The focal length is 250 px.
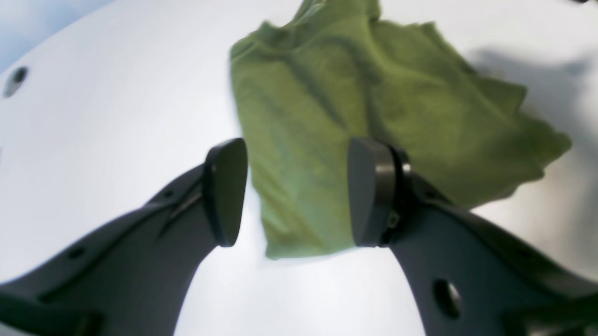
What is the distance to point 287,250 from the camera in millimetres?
207

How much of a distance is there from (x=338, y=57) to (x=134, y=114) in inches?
10.50

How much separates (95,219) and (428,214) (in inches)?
13.12

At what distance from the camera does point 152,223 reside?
65 millimetres

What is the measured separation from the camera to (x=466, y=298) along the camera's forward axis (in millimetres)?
60

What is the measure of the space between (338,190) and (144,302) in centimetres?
16.8

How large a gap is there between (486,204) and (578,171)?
64 millimetres

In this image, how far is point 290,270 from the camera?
0.201 meters

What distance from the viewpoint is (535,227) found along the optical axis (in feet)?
0.550

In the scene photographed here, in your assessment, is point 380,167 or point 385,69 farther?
point 385,69

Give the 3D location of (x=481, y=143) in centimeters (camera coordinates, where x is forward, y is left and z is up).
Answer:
(19.7, -13.8, 2.1)

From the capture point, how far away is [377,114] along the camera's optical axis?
9.13 inches

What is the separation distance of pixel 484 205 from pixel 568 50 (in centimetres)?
15.6

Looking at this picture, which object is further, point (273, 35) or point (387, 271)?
point (273, 35)

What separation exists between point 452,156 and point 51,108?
21.70 inches

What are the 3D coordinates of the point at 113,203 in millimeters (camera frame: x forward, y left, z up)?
(275, 208, -36)

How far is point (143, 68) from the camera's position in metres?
0.361

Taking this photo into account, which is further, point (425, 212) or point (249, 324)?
point (249, 324)

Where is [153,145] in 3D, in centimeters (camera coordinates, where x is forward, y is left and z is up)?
(29.3, 17.4, 2.9)

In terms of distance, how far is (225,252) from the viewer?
220mm

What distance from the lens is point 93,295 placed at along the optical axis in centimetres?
5.0

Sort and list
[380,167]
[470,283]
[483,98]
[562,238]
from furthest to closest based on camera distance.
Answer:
1. [483,98]
2. [562,238]
3. [380,167]
4. [470,283]

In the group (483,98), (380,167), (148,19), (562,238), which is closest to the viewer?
(380,167)
